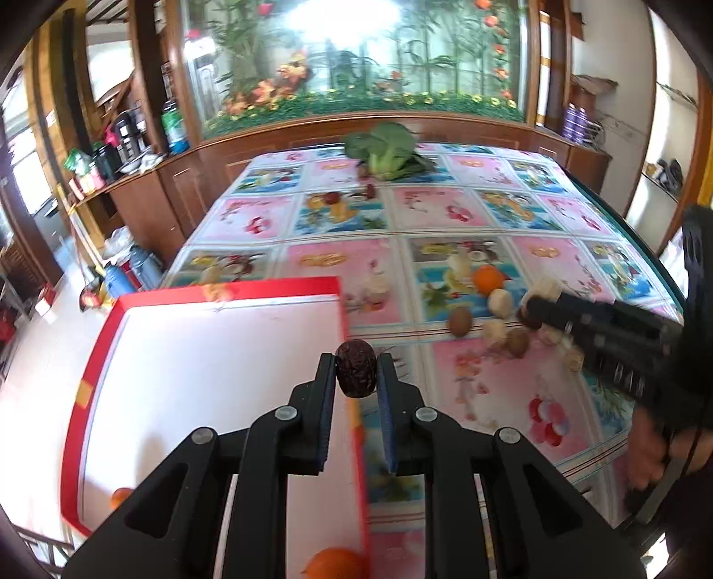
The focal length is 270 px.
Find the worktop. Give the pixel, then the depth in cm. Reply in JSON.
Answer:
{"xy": [445, 214], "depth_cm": 36.2}

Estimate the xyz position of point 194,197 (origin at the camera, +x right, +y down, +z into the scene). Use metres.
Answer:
(-0.857, -0.522, 1.231)

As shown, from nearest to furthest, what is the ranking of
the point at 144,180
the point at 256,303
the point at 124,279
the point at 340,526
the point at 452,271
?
the point at 340,526
the point at 256,303
the point at 452,271
the point at 144,180
the point at 124,279

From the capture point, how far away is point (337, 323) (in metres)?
0.239

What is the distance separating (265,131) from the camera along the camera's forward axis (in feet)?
3.534

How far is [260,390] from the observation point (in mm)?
193

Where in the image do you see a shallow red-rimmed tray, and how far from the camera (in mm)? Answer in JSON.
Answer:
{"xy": [223, 291], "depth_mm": 241}

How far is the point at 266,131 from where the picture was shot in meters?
1.077

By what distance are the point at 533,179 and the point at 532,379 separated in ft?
1.594

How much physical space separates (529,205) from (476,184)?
10.7cm

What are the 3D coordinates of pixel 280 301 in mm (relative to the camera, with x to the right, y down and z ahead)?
(-70, 7, 255)

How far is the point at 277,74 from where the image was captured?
0.935 meters

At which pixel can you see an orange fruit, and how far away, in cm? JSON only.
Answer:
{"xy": [488, 280], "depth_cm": 23.8}

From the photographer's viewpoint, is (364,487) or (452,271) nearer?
(364,487)

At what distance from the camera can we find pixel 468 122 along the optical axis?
3.491ft

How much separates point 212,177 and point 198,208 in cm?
19.0

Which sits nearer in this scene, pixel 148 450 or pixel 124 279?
pixel 148 450

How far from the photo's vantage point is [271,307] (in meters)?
0.254

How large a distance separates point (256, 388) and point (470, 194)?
1.365 feet

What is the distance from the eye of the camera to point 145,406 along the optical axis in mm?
172
